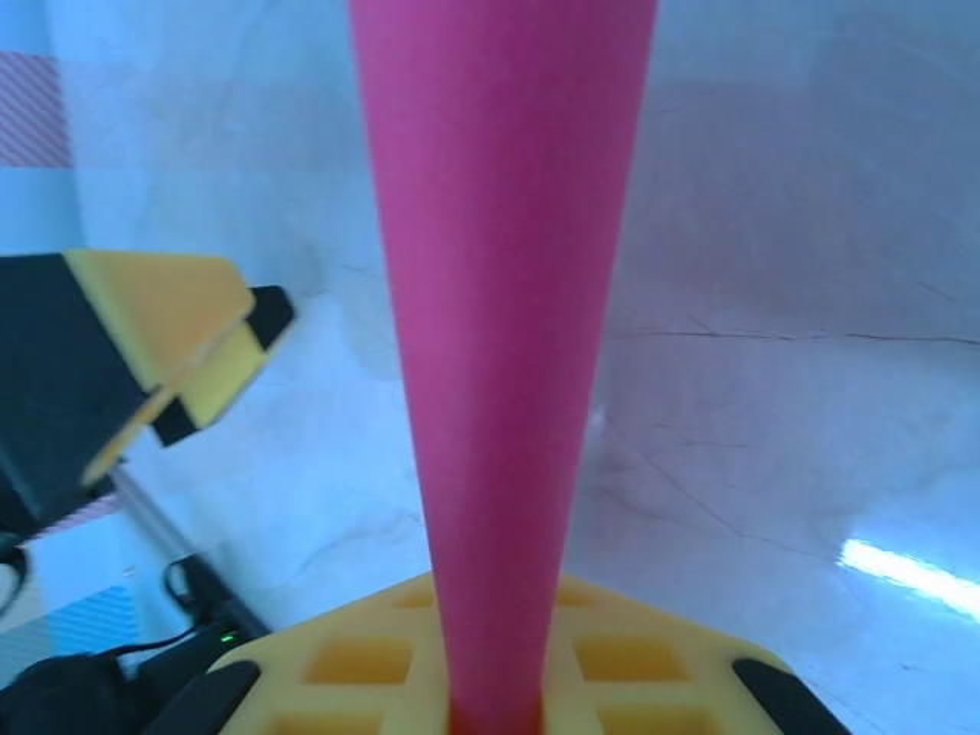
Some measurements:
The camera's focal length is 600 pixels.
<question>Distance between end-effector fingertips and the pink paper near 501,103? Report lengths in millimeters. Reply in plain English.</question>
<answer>Straight-line range from the fingertips to the pink paper near 501,103: 77 mm.</answer>
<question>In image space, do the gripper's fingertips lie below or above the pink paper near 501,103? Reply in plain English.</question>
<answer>In the photo, the gripper's fingertips are below the pink paper near 501,103.</answer>
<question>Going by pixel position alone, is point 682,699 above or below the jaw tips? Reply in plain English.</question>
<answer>Point 682,699 appears below the jaw tips in the picture.</answer>
